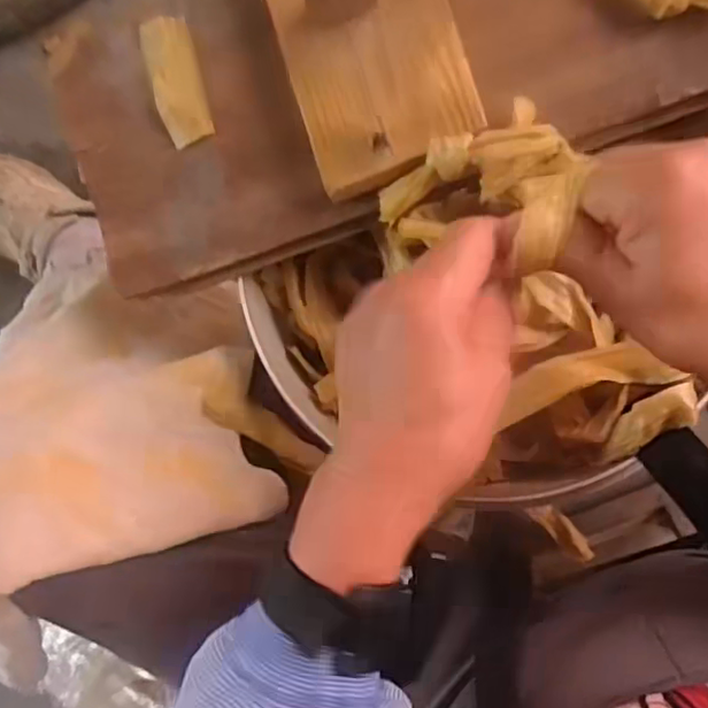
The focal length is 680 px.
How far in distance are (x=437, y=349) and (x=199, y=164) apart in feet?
0.78

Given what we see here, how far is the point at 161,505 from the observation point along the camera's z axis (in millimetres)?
375

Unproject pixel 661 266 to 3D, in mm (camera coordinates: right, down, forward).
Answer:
(113, -32, 248)

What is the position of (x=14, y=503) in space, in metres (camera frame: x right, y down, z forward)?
(-0.172, 0.077, 0.352)

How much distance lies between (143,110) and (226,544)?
271 mm

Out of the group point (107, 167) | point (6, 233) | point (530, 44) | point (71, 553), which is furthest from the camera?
point (6, 233)

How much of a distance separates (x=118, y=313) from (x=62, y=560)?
22.0cm

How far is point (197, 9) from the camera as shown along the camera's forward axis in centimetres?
44.2

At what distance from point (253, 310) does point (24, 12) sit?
0.62 meters

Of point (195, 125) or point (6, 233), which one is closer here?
point (195, 125)

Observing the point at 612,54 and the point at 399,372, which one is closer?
the point at 399,372

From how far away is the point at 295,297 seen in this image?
0.45 m

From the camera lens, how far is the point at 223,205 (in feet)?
1.39

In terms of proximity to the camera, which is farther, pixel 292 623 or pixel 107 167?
pixel 107 167

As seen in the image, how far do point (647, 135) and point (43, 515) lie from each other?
0.38m

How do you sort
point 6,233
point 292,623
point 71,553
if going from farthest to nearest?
1. point 6,233
2. point 71,553
3. point 292,623

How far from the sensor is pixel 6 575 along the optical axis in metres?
0.34

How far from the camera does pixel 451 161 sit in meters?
0.36

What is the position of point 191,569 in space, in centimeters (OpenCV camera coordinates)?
(-8.9, 11.9, 37.0)

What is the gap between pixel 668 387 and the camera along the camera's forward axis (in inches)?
13.89

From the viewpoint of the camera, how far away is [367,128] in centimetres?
38.1

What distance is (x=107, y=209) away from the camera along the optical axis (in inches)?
17.28

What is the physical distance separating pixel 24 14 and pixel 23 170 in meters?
0.22
